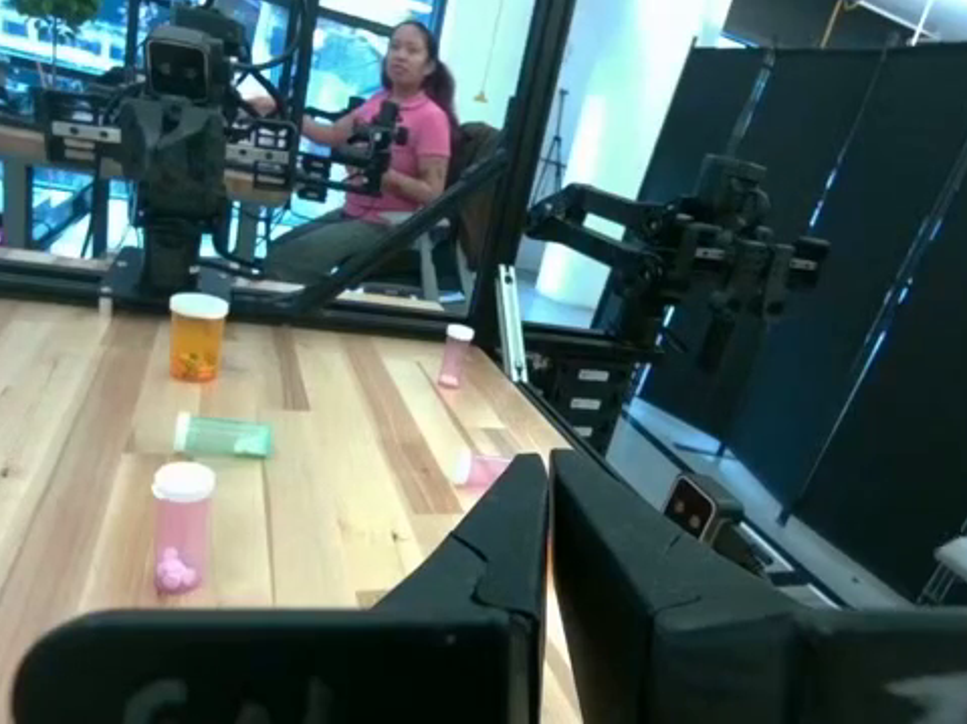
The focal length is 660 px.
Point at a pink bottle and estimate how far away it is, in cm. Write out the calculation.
Location: (182, 480)
Edges: (183, 462), (183, 591)
Span in the image = 591 - 462 = 129 px
True span ≈ 6.7 cm
Distance = focal length · true span / span in the image = 660 · 6.7 / 129 = 34.3 cm
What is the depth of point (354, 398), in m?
0.598
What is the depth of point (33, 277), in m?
0.649
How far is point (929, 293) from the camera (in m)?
2.141
